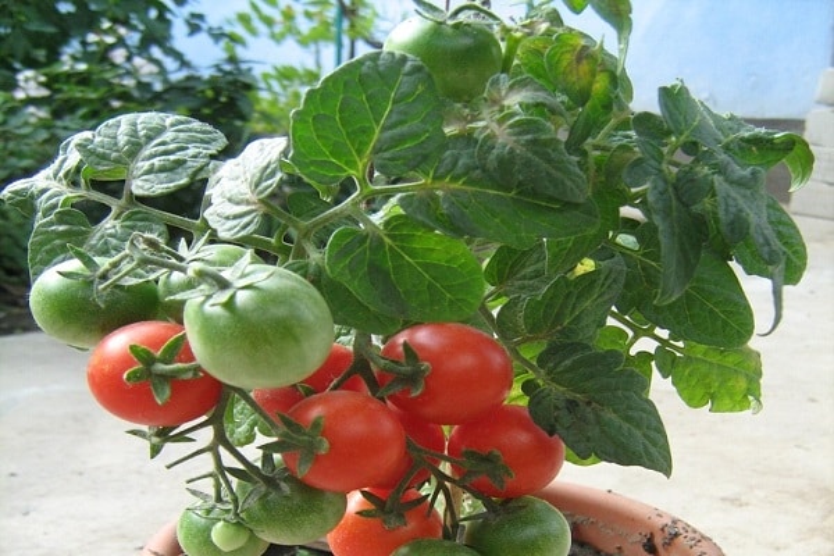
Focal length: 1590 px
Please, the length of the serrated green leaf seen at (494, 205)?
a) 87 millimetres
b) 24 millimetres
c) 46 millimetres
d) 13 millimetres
c) 46 millimetres
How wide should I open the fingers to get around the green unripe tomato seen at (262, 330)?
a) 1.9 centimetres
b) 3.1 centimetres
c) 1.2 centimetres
b) 3.1 centimetres
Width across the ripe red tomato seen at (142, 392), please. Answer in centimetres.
3.0 centimetres
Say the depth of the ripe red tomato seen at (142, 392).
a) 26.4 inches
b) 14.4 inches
b) 14.4 inches
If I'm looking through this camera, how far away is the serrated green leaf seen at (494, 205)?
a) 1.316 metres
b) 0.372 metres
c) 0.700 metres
b) 0.372 metres
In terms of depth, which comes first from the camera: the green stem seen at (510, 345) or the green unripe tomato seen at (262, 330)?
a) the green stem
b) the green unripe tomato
b) the green unripe tomato
